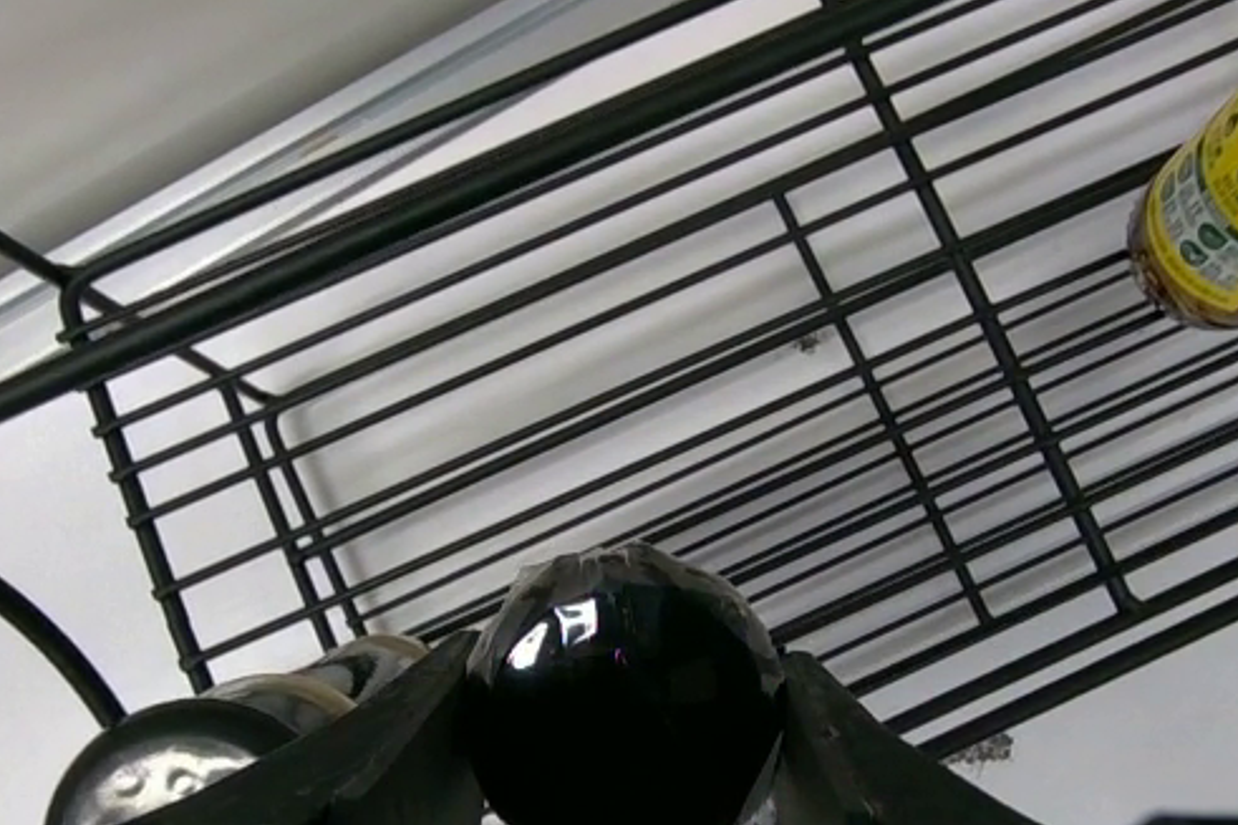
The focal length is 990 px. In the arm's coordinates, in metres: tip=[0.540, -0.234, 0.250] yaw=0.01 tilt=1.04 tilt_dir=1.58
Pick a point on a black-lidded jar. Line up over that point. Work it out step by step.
Black-lidded jar: at (619, 717)
Spot straight below the gripper: (630, 662)
Gap right in the image: about 0.000 m
Gap up in the image: about -0.008 m
Image right, in the arm's axes = (cos(yaw), sin(yaw)) = (cos(0.01), sin(0.01)) = (1.000, 0.010)
Image up, in the arm's axes = (-sin(yaw), cos(yaw)) = (-0.010, 1.000)
Move = gap right * image right + gap up * image up = 0.000 * (1.000, 0.010) + (-0.008) * (-0.010, 1.000) = (0.000, -0.008) m
New position = tip + move = (0.540, -0.234) + (0.000, -0.008) = (0.540, -0.242) m
Length of the move = sqrt(0.000^2 + (-0.008)^2) = 0.008 m
Lined up to begin with (within 0.02 m)? 0.008 < 0.02, so yes
